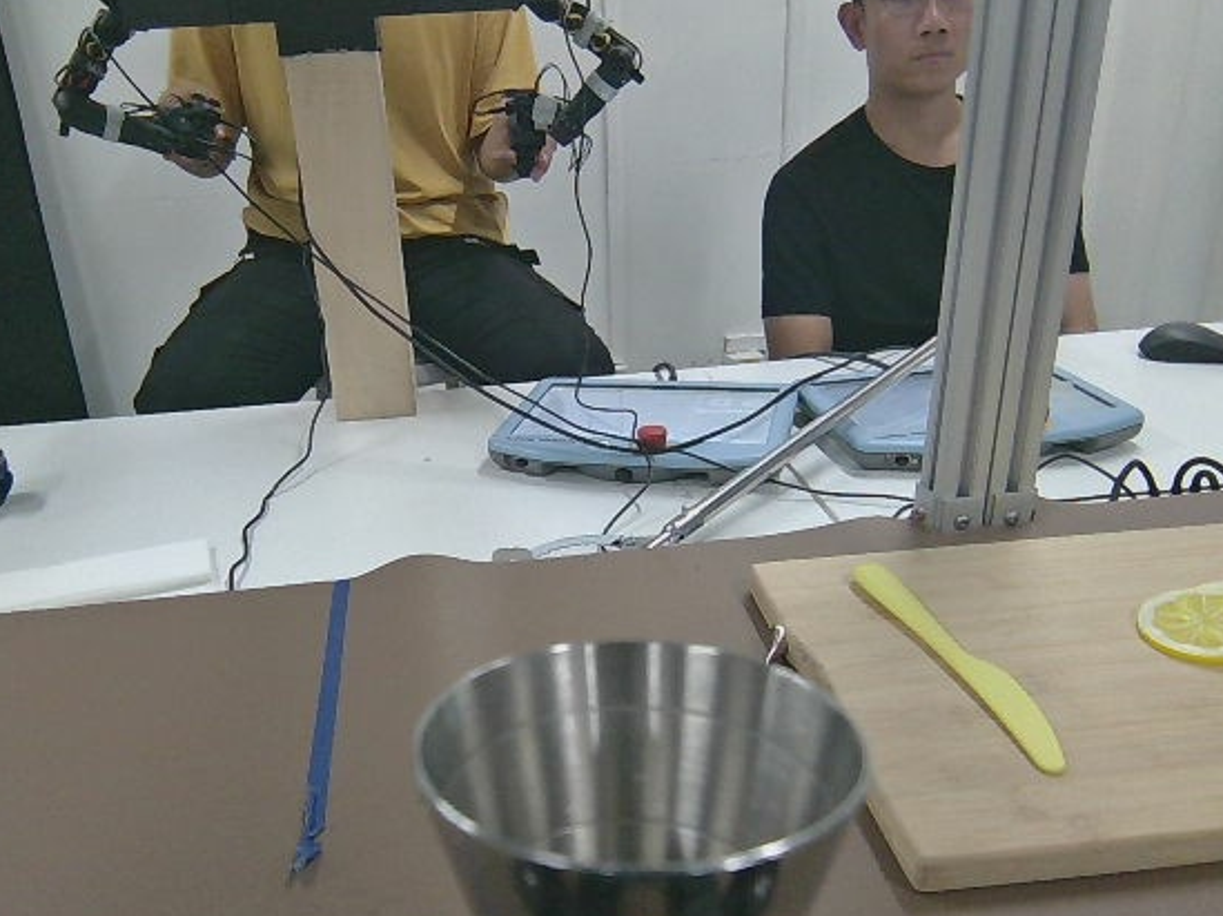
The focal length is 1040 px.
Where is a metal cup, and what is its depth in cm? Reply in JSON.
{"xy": [642, 798], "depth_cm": 12.4}
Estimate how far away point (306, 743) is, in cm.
49.0
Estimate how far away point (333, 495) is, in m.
1.018
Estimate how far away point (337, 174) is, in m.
1.111
